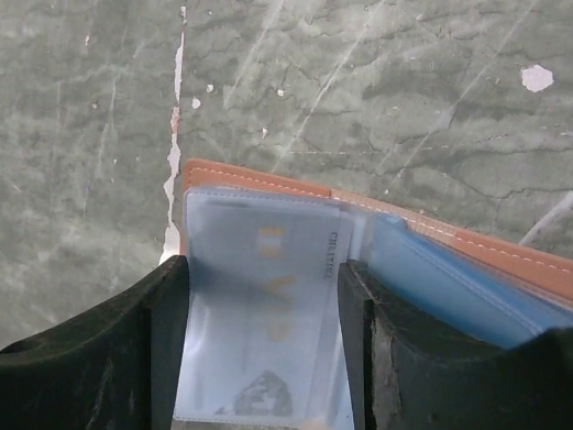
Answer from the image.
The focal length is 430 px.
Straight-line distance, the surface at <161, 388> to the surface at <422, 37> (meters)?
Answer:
0.12 m.
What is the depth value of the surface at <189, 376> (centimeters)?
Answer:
16 cm.
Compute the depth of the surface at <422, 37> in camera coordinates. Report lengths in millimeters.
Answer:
123 mm.
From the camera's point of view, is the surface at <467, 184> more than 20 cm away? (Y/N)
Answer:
N.
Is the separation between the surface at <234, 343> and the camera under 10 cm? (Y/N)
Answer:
N.
